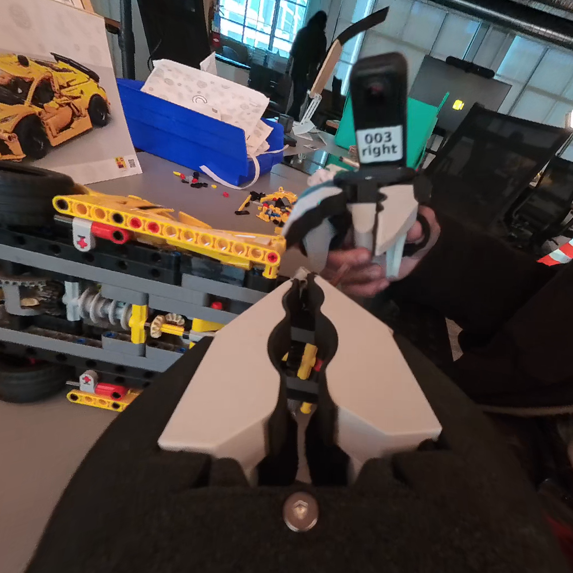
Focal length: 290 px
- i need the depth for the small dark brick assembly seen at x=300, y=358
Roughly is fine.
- Around 16 centimetres
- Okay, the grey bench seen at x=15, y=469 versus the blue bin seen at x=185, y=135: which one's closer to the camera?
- The grey bench
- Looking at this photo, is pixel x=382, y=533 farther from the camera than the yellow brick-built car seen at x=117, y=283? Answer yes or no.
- No
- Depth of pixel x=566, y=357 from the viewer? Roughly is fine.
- Around 24 centimetres
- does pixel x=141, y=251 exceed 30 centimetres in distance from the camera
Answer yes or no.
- No
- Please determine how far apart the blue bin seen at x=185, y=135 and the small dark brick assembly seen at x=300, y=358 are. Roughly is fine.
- Around 56 centimetres
